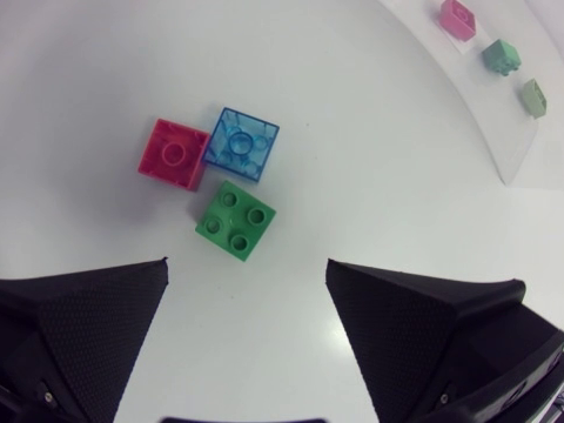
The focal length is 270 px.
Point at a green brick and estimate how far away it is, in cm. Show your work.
Pixel: (236, 220)
Edge pixels: (209, 204), (261, 237)
Span in pixels = √((261 - 209)² + (237 - 204)²) = 62 px
Real span ≈ 3.1 cm
Depth = focal length · real span / span in pixels = 270 · 3.1 / 62 = 13.5 cm
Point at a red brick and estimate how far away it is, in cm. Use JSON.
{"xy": [173, 153], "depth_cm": 13.9}
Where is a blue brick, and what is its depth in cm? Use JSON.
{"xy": [242, 143], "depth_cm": 13.8}
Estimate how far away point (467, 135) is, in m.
0.15
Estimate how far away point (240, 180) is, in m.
0.16
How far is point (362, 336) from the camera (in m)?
0.07
